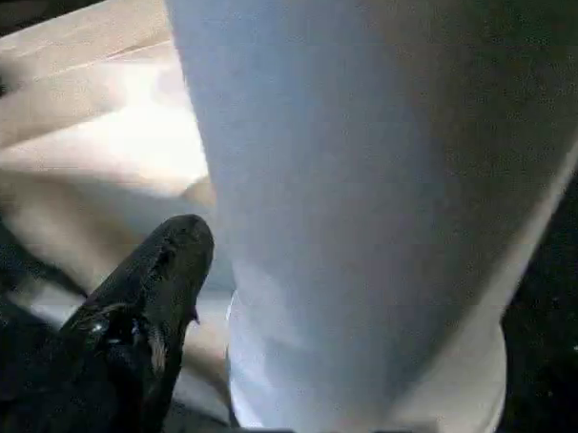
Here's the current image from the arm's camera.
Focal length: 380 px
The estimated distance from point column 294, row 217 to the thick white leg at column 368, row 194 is 1.1 centimeters.
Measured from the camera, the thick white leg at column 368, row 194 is 5.0 centimeters away.
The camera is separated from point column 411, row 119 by 4.5 centimeters.
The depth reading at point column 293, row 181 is 5.2 centimeters.
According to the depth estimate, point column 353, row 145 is 4.7 centimeters from the camera.
